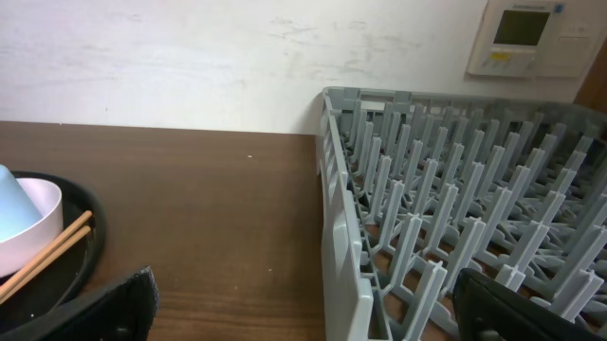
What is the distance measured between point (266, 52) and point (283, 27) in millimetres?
50

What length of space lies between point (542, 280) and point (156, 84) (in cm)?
63.7

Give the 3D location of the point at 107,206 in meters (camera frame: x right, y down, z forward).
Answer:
(-0.247, 0.047, 0.391)

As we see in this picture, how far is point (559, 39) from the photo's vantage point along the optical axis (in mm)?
547

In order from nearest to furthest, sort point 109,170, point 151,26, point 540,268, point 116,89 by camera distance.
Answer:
point 540,268, point 109,170, point 151,26, point 116,89

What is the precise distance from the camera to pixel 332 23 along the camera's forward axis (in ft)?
1.726

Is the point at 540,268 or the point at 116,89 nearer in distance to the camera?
the point at 540,268

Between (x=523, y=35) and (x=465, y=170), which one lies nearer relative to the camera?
(x=465, y=170)

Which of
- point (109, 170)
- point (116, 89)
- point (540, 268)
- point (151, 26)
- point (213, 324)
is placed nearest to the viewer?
point (213, 324)

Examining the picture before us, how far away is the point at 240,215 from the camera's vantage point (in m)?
0.393

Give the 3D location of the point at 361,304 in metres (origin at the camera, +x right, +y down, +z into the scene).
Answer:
(0.034, 0.076, 0.172)

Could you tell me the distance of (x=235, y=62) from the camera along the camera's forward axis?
55.5 cm

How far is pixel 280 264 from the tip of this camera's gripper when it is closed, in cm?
24.0

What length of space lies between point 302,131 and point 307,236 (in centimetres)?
30.2

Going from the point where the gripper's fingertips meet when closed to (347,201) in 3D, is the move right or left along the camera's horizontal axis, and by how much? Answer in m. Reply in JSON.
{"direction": "right", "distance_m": 0.037}

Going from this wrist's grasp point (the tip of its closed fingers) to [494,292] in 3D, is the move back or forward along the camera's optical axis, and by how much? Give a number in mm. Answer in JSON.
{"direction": "back", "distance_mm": 19}

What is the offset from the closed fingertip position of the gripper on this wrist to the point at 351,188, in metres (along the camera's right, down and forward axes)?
(0.046, -0.018, 0.184)

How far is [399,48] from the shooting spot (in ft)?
1.804

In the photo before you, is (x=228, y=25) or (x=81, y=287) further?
(x=228, y=25)

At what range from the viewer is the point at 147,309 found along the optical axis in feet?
0.293

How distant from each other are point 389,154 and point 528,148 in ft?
0.855

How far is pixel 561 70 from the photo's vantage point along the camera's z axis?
1.889ft

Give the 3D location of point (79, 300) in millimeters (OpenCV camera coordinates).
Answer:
(-50, 30, 69)

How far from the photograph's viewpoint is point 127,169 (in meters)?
0.471

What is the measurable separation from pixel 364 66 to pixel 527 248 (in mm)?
399

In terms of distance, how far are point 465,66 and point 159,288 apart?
23.79 inches

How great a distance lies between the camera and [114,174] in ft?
1.494
